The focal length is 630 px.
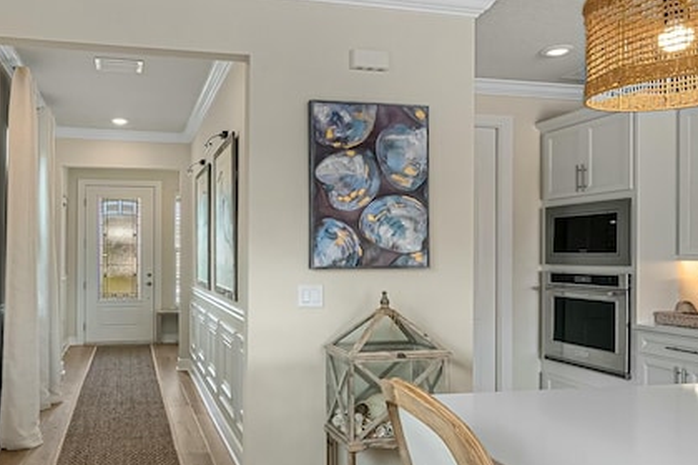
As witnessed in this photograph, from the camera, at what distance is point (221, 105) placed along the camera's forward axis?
4.57m

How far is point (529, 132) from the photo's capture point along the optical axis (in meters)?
4.90

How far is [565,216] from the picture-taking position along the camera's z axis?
15.2 feet

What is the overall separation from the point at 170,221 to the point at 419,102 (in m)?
6.00

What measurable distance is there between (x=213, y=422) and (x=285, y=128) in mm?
2518

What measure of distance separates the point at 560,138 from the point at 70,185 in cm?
618

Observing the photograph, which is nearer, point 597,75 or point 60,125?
point 597,75

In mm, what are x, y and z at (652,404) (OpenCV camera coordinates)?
(884, 508, 1941)

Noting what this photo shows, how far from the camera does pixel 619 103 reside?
2037 millimetres

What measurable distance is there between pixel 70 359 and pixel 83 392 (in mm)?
1884

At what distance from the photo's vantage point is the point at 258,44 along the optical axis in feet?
9.57

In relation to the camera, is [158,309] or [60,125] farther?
[158,309]

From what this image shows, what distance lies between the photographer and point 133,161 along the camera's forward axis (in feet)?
22.5

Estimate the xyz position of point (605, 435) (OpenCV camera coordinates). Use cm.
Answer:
(62, 50, 159)

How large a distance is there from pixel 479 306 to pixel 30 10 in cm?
351

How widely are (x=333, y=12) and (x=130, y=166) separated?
4494mm

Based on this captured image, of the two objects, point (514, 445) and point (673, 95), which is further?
point (673, 95)

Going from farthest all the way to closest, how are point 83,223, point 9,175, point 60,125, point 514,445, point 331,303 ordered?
point 83,223 → point 60,125 → point 9,175 → point 331,303 → point 514,445

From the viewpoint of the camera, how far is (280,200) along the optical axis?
2.94 meters

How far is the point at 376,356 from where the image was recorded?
8.92ft

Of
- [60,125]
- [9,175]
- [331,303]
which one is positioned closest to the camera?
[331,303]

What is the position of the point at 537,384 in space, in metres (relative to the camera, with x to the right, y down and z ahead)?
(1.38, 1.13, 4.81)

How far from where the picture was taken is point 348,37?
121 inches
